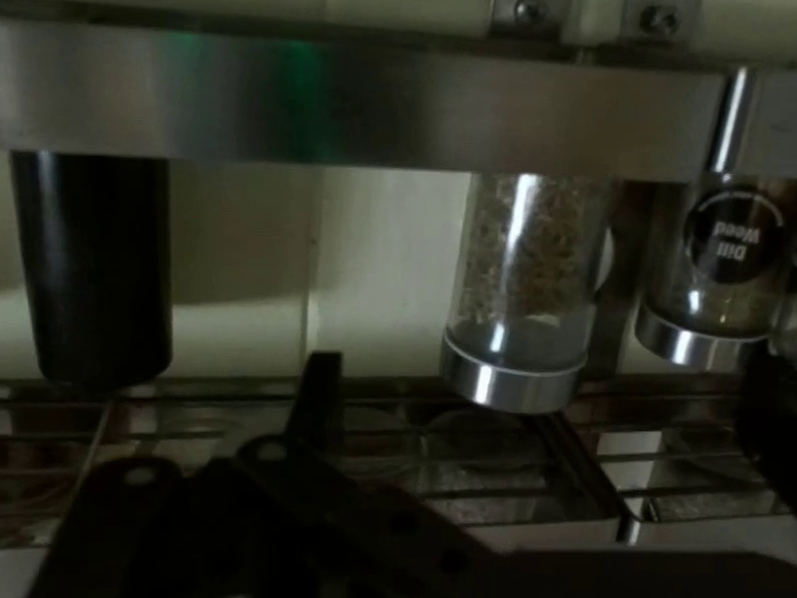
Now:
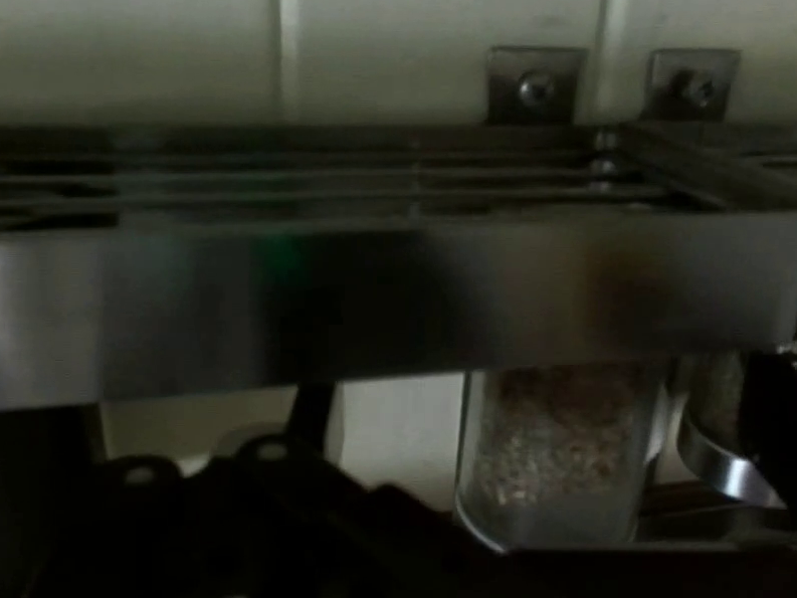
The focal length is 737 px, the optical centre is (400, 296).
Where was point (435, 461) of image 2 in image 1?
[431, 329]
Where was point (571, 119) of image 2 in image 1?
[559, 38]
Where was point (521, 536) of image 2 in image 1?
[495, 348]
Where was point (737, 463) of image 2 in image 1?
[683, 334]
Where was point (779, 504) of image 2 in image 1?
[715, 367]
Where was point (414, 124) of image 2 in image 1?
[430, 32]
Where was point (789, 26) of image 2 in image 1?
out of view
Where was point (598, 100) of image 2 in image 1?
[582, 25]
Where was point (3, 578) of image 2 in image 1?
[91, 344]
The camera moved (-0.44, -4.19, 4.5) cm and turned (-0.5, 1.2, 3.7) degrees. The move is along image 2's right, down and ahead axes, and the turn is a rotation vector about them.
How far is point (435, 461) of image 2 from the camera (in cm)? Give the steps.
Match in image 1: (431, 329)
Lens distortion: small
Without the rotation = (431, 329) rotated by (0.5, -1.2, -3.7) degrees = (417, 321)
Parallax in y = 321 - 461 = -140 px
Pixels from centre = 321 - 296 = 25 px
Depth = (focal length * move down - pixels from centre * move ahead) / parallax = (737 * (-4.19) - 25 * 4.5) / (-140) = (-3088.03 - 112.5) / (-140) = -3200.53 / (-140) = 22.9 cm
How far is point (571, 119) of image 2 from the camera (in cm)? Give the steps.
Match in image 1: (559, 38)
Lens distortion: small
Without the rotation = (559, 38) rotated by (0.5, -1.2, -3.7) degrees = (526, 23)
Parallax in y = 23 - 119 = -96 px
Pixels from centre = 23 - 296 = -273 px
Depth = (focal length * move down - pixels from centre * move ahead) / parallax = (737 * (-4.19) - (-273) * 4.5) / (-96) = (-3088.03 - (-1228.5)) / (-96) = -1859.53 / (-96) = 19.4 cm
